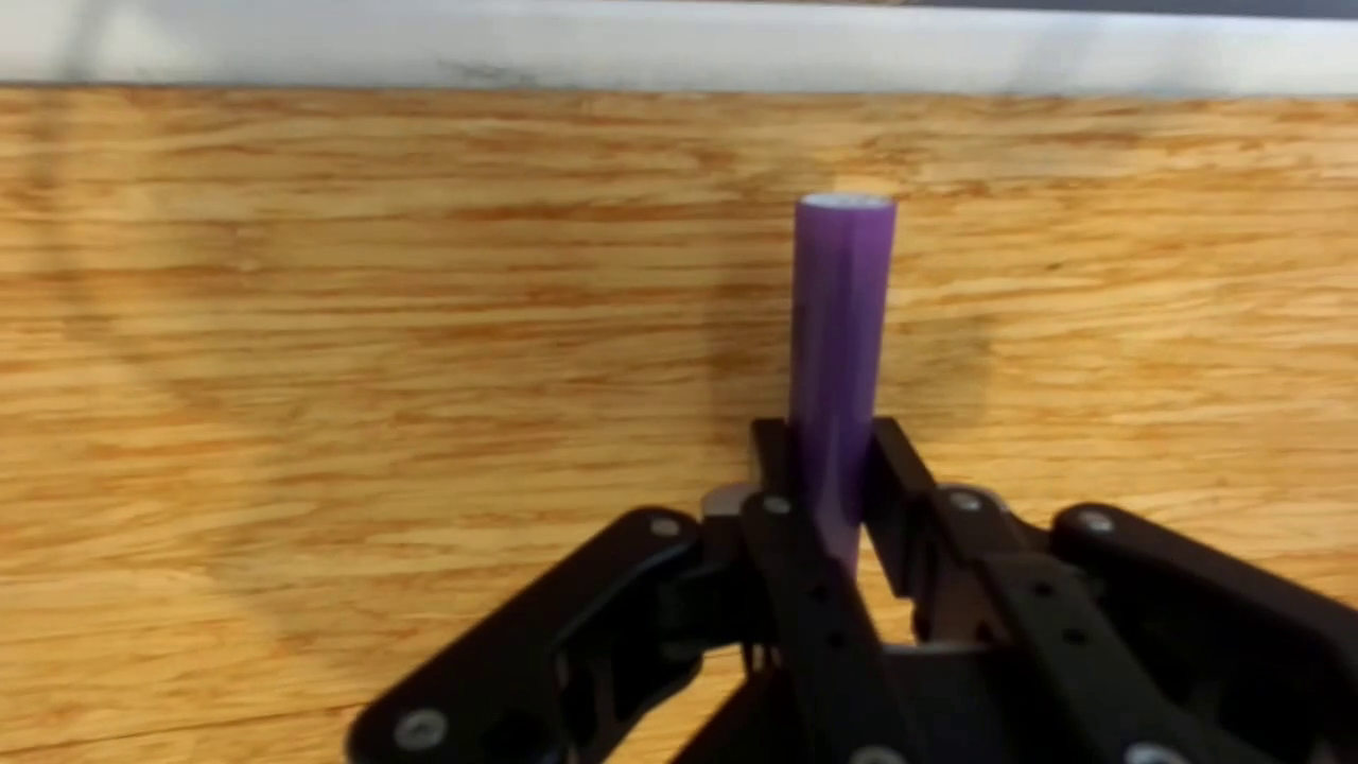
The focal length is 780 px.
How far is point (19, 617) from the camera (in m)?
0.161
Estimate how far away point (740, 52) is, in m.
0.158
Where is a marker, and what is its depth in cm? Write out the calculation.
Pixel: (843, 308)
Edges: (791, 377), (876, 382)
Size in pixels = √((876 − 791)² + (382 − 377)²) = 85 px
Physical size ≈ 1.6 cm
Distance = focal length × physical size / size in pixels = 780 × 1.6 / 85 = 14.7 cm
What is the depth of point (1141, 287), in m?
0.192
